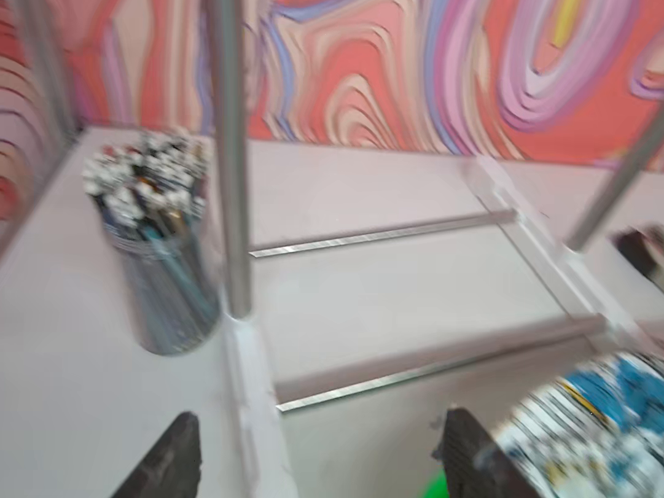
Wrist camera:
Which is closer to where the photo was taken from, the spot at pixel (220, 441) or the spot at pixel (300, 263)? The spot at pixel (220, 441)
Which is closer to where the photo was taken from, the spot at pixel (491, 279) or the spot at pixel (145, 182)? The spot at pixel (145, 182)
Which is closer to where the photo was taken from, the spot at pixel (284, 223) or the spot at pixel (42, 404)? The spot at pixel (42, 404)
